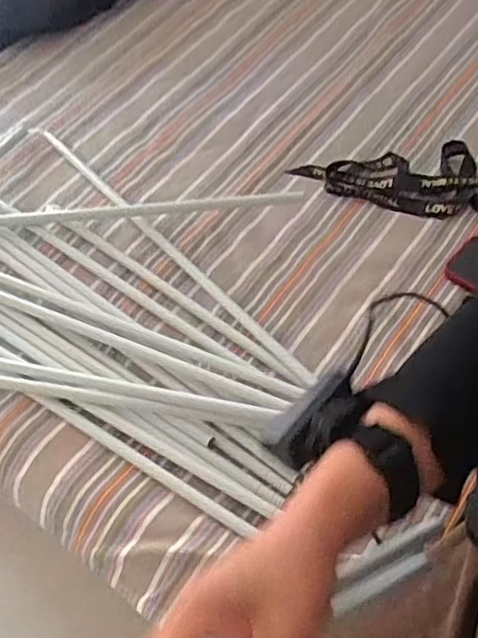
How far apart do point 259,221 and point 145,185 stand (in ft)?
0.637

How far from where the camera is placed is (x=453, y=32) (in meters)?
1.182

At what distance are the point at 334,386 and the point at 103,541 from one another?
1.264ft

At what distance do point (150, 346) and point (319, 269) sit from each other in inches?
9.85

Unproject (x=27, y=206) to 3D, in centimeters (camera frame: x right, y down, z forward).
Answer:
(-30.9, -15.5, 96.9)

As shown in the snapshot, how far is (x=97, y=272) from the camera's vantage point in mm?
856

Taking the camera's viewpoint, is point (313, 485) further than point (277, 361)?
No

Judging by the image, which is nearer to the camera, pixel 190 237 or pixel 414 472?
pixel 414 472

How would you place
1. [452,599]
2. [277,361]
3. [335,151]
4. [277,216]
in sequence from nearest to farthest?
[452,599] < [277,361] < [277,216] < [335,151]

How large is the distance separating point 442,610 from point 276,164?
710mm

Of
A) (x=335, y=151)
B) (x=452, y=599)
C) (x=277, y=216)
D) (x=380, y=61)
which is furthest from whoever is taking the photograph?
(x=380, y=61)

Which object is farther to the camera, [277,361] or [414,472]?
[277,361]

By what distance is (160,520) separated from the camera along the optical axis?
24.75 inches

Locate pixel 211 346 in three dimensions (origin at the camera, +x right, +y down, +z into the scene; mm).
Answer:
(-31, 39, 748)

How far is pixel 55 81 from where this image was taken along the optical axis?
1102 millimetres

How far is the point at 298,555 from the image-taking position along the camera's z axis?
28.5cm

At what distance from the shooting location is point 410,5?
118.3 centimetres

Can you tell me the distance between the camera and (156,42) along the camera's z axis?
1.178 metres

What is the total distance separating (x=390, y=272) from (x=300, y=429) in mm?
486

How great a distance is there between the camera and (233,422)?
2.209ft

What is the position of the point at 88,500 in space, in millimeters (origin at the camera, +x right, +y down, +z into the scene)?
(-168, 206, 665)

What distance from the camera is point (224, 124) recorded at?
3.343 feet

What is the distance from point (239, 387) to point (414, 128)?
1.765ft
